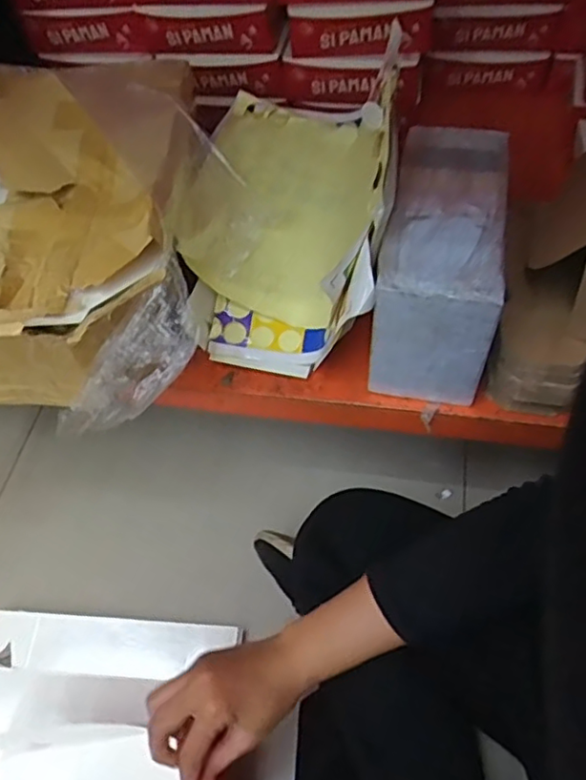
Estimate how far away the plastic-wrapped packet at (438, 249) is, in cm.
63.3
